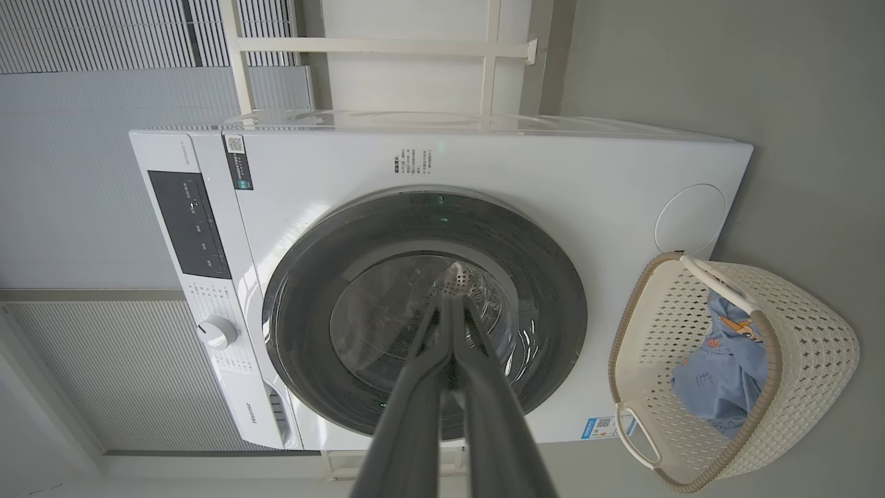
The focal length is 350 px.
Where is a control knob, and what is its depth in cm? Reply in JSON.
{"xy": [218, 333], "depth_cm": 51.5}
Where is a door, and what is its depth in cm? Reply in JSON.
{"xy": [554, 298], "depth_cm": 45.8}
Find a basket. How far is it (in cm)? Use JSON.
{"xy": [816, 345], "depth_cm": 30.6}
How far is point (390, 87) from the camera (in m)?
1.110
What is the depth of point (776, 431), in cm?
33.2
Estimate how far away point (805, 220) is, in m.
0.378
